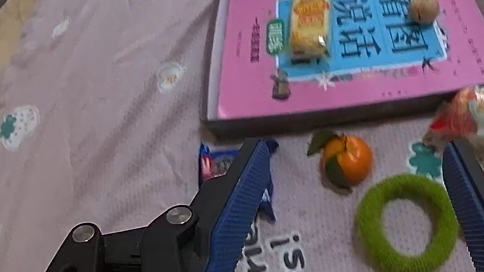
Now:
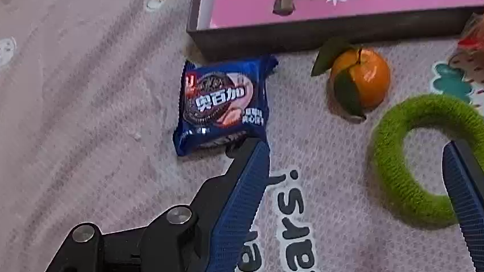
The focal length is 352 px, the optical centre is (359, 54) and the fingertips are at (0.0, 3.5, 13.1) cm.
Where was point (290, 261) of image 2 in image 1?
out of view
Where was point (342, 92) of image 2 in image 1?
[331, 172]
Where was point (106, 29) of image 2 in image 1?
[126, 109]
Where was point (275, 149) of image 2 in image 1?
[280, 217]
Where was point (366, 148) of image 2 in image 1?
[353, 217]
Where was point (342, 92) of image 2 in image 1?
[331, 173]
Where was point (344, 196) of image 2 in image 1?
[336, 254]
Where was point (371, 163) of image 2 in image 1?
[357, 229]
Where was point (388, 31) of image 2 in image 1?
[371, 114]
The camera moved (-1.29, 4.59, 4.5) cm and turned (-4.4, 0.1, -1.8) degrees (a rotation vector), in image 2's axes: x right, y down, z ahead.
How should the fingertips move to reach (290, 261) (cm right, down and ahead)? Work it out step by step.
In image 1: out of view, so can't triangulate
Depth by eye ≈ 17.0 cm
Right of the camera ≈ -3.8 cm
Down from the camera ≈ 11.6 cm
Offset = (right, down, depth) - fingertips = (-3.8, 11.6, 17.0) - (0.0, 3.5, 13.1) = (-3.8, 8.1, 3.9) cm
Is that point where the fingertips would close? no
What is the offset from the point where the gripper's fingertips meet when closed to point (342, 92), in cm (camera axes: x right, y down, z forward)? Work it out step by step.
In image 1: (331, 172)
Lens distortion: too large to triangulate
Depth by eye ≈ 21.6 cm
Right of the camera = (x - centre x) * depth / focal length = (342 - 359) * 21.6 / 352 = -1.0 cm
Down from the camera = (y - centre y) * depth / focal length = (92 - 54) * 21.6 / 352 = 2.3 cm
Offset = (right, down, depth) - fingertips = (-1.0, 2.3, 21.6) - (0.0, 3.5, 13.1) = (-1.0, -1.2, 8.5) cm
Is that point where the fingertips would close? no
